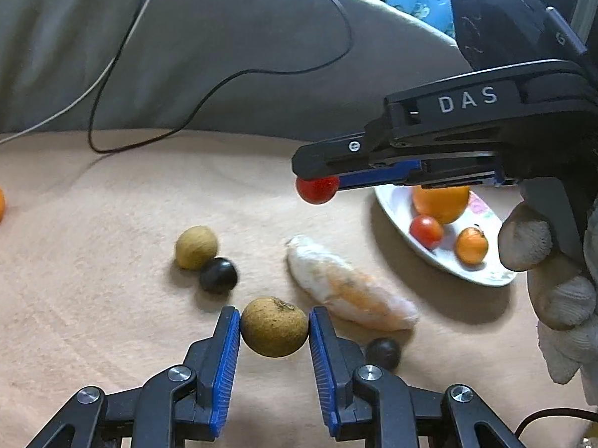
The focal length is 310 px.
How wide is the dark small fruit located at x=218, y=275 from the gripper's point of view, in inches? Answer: Probably around 0.9in.
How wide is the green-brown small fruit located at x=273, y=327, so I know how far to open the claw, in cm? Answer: I'd put it at 2.6cm.
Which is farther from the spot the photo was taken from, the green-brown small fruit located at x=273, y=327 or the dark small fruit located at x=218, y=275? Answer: The dark small fruit.
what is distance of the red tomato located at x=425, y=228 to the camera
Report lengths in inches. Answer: Maybe 9.7in.
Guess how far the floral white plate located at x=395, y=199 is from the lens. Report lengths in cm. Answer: About 29.3cm.
